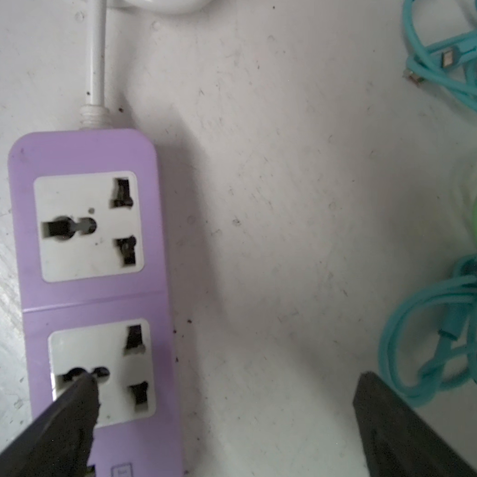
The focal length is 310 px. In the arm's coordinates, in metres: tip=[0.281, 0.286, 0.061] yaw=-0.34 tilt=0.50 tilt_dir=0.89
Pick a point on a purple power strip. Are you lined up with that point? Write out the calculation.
Purple power strip: at (86, 227)
Where the gripper would land: (206, 326)
Error right in the image: about -0.046 m
Error up in the image: about 0.045 m
Image right, in the arm's axes = (cos(yaw), sin(yaw)) = (cos(-0.34), sin(-0.34)) = (0.943, -0.333)
Image up, in the arm's axes = (-sin(yaw), cos(yaw)) = (0.333, 0.943)
Move = error right * image right + error up * image up = -0.046 * (0.943, -0.333) + 0.045 * (0.333, 0.943) = (-0.028, 0.058) m
Goal = tip + move = (0.281, 0.286) + (-0.028, 0.058) = (0.253, 0.344) m
Distance to move = sqrt((-0.028)^2 + 0.058^2) = 0.064 m
Lined up (within 0.02 m)? 0.064 >= 0.02, so no
